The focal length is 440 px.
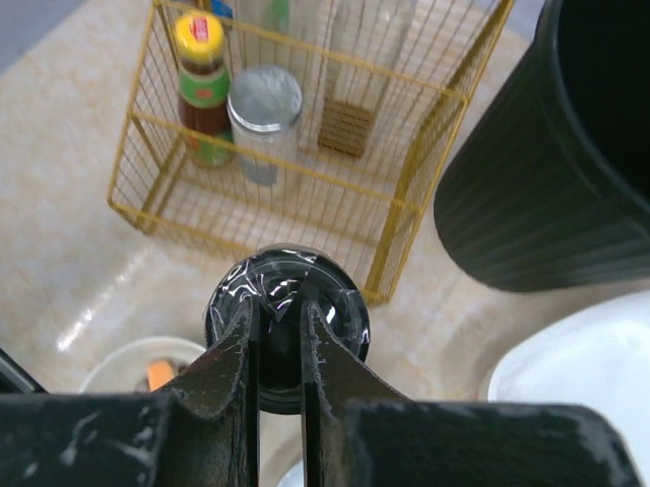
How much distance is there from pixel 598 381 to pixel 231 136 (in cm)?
46.8

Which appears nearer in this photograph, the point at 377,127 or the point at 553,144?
the point at 553,144

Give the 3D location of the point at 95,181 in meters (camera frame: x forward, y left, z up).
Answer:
(0.491, 0.266, 0.073)

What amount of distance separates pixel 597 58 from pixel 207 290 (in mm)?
434

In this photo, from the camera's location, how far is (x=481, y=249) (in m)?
0.437

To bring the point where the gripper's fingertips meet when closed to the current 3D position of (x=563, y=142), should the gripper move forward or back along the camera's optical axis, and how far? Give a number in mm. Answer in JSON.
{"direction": "forward", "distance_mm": 115}

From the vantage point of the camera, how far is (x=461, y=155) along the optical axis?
44.2 centimetres

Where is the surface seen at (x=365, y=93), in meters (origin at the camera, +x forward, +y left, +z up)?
(0.382, -0.034, 0.129)

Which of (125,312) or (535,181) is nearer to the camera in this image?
(535,181)

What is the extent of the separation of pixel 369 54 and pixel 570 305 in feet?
1.228

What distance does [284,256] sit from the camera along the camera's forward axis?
158 mm

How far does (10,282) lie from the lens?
0.452 meters

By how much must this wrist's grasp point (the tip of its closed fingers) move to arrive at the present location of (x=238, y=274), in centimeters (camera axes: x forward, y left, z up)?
(0.9, 1.8, 1.0)

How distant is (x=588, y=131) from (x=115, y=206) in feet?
1.552

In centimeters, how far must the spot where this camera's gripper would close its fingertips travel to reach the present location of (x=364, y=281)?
35.3

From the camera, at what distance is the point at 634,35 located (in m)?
0.378

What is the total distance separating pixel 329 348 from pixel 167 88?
0.520m

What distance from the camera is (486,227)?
1.324ft

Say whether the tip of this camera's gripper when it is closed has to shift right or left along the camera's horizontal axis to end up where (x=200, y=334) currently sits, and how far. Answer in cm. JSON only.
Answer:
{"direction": "left", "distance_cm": 12.0}

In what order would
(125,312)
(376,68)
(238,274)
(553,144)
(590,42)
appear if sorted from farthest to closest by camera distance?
1. (125,312)
2. (590,42)
3. (376,68)
4. (553,144)
5. (238,274)

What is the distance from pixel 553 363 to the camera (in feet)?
1.618

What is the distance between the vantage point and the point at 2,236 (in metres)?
0.463

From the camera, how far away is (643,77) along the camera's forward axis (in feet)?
1.324

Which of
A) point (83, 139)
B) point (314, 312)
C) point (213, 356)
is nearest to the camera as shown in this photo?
point (213, 356)

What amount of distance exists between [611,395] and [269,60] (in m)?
0.494

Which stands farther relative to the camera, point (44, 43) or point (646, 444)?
point (44, 43)

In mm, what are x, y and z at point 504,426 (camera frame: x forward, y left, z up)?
(33, -13, -14)
